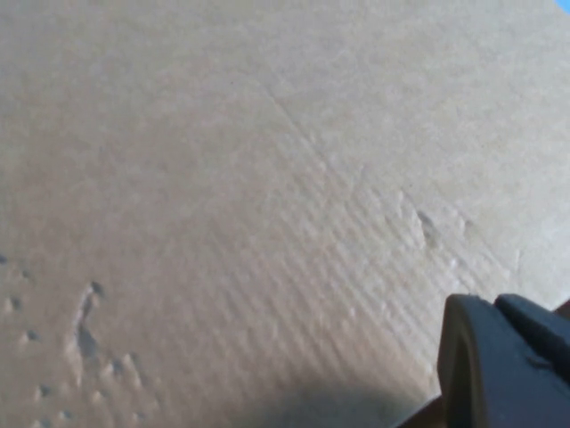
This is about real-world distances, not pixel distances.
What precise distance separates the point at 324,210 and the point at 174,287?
0.05m

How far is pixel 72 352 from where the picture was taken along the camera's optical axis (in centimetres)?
11.4

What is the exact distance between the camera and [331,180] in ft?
0.51

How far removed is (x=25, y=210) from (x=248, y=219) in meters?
0.05

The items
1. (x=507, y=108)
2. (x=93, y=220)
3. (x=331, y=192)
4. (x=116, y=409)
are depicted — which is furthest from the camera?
(x=507, y=108)

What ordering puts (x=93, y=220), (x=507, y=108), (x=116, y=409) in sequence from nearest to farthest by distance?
(x=116, y=409)
(x=93, y=220)
(x=507, y=108)

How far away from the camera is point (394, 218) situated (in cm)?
15.4

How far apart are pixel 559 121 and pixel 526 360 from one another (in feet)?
0.48

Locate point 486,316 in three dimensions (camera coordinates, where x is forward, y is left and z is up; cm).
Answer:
(9.1, -3.4, -1.6)

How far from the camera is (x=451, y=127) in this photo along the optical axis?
0.594ft

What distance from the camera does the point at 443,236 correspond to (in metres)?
0.15

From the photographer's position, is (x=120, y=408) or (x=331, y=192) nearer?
(x=120, y=408)

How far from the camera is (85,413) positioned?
0.11m

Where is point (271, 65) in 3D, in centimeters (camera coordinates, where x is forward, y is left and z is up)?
(17.5, 0.3, 5.0)

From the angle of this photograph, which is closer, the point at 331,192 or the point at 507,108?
the point at 331,192

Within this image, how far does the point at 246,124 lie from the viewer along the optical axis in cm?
15.9

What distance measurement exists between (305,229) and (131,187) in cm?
4.6

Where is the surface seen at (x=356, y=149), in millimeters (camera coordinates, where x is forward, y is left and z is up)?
(165, -23, 21)

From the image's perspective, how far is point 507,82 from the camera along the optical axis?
0.665 feet

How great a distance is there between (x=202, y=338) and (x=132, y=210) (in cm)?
3.7

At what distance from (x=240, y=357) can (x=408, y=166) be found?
0.08 m

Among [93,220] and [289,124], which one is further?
[289,124]

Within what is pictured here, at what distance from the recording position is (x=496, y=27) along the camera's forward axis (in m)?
0.22
